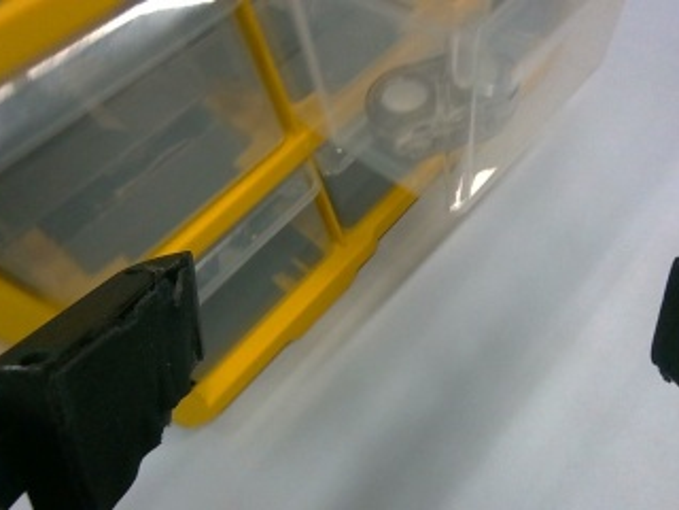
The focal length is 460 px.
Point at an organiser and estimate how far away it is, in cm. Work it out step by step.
Pixel: (92, 154)
Edges: (48, 55), (160, 240)
Span in the image = sqrt((160 - 48)**2 + (240 - 55)**2) = 216 px
Actual span ~ 7.5 cm
Distance from the camera = focal length * actual span / span in the image = 460 * 7.5 / 216 = 16.0 cm
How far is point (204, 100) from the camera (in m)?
0.170
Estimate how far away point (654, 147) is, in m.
0.329
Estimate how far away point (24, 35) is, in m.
0.119
